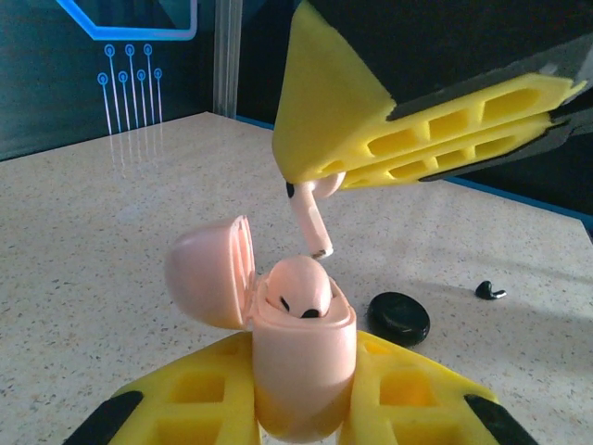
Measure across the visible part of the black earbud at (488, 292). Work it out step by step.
Actual size ~ 2.4 cm
Endpoints: (478, 286), (499, 299)
Size in the image = sqrt((499 - 478)**2 + (299 - 286)**2) = 25 px
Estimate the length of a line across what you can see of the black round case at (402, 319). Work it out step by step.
Actual size ~ 4.8 cm
Endpoints: (369, 306), (429, 330)
Size in the image = sqrt((429 - 369)**2 + (330 - 306)**2) = 65 px
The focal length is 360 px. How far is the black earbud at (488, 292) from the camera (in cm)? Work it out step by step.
Distance from the camera = focal length * actual size / size in the image = 360 * 2.4 / 25 = 34.6 cm
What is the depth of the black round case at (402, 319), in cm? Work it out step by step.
Distance from the camera = focal length * actual size / size in the image = 360 * 4.8 / 65 = 26.6 cm
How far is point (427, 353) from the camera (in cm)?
27.4
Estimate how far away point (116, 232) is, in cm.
35.6
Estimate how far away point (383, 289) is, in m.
0.33
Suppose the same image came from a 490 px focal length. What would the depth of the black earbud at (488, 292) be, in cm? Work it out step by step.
Distance from the camera = focal length * actual size / size in the image = 490 * 2.4 / 25 = 47.0 cm
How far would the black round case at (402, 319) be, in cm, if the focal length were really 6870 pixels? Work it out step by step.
Distance from the camera = focal length * actual size / size in the image = 6870 * 4.8 / 65 = 507.3 cm
